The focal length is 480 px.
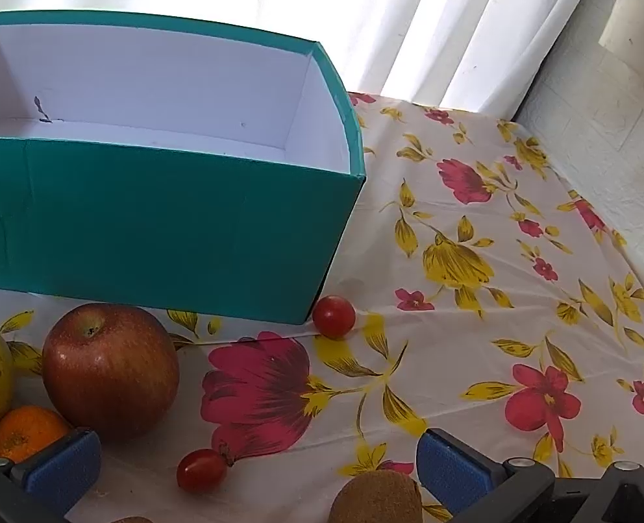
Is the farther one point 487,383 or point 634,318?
point 634,318

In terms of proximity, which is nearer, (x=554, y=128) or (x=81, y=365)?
(x=81, y=365)

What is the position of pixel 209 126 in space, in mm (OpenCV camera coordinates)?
(-96, -120, 407)

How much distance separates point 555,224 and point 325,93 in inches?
12.85

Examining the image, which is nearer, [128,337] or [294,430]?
[128,337]

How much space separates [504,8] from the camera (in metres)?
0.539

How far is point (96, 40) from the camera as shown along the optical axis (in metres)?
0.333

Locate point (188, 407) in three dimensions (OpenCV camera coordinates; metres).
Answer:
(-0.067, 0.074, 0.230)

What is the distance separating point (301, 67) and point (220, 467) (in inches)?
12.20

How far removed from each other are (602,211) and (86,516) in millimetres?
639

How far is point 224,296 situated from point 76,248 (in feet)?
0.280

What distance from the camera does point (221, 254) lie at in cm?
24.2

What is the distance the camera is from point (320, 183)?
0.219 m

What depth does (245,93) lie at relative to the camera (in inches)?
15.27

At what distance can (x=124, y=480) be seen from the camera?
192mm

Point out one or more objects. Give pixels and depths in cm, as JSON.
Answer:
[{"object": "teal box", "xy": [95, 211], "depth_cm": 21.1}, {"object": "red apple", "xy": [111, 370], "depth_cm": 18.1}, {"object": "floral tabletop", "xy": [542, 302], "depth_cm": 39.0}]

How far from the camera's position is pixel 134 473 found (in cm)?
19.6

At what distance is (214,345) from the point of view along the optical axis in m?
0.262
